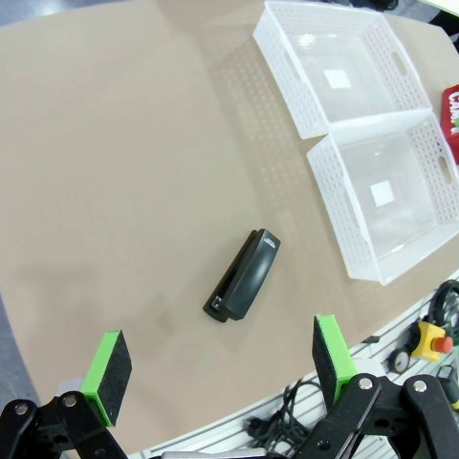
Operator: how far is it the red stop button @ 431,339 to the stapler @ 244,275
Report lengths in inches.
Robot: 21.9 in.
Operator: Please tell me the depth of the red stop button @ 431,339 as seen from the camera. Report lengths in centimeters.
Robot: 59.9 cm.
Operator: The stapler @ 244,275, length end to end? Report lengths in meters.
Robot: 0.120 m.
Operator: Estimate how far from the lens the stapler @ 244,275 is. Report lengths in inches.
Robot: 14.9 in.
